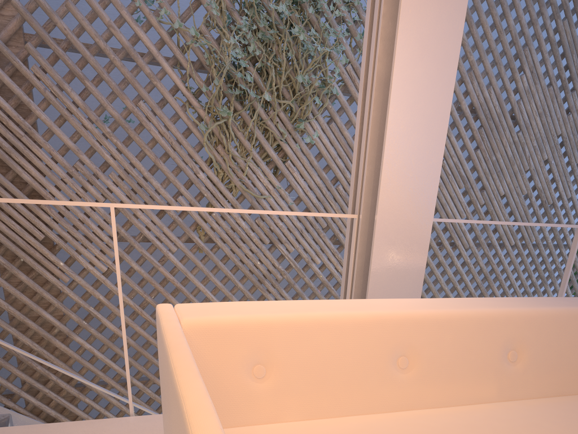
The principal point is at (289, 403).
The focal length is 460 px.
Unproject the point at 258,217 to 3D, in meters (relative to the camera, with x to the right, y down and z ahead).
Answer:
(-0.16, -1.00, 2.50)

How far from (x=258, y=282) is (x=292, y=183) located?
55 centimetres

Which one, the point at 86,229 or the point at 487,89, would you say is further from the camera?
the point at 487,89

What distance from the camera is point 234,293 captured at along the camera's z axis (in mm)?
2663

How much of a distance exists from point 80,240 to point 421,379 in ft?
6.60

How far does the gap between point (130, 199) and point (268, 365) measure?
199 centimetres

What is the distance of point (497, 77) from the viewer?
2.82 m

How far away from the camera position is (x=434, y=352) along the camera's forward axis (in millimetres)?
771

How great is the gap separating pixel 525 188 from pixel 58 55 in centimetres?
285

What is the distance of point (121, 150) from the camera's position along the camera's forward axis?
6.99 ft

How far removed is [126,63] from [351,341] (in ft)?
11.6

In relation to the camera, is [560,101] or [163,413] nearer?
[163,413]

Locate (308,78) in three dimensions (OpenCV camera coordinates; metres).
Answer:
(0.09, -1.53, 2.18)

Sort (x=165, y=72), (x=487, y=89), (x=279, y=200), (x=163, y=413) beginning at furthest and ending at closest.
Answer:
1. (x=487, y=89)
2. (x=279, y=200)
3. (x=165, y=72)
4. (x=163, y=413)

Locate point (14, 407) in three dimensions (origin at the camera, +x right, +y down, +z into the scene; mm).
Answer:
(-1396, 19, 2360)

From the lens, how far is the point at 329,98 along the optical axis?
247 centimetres

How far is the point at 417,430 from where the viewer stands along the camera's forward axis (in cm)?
67

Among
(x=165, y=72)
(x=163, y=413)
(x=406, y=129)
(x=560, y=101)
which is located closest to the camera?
(x=163, y=413)

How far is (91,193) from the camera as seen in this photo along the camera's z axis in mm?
2147

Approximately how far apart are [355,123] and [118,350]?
177 cm

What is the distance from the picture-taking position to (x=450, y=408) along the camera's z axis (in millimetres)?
771

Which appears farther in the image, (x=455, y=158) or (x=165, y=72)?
(x=455, y=158)

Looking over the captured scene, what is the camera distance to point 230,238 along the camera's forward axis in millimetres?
2585
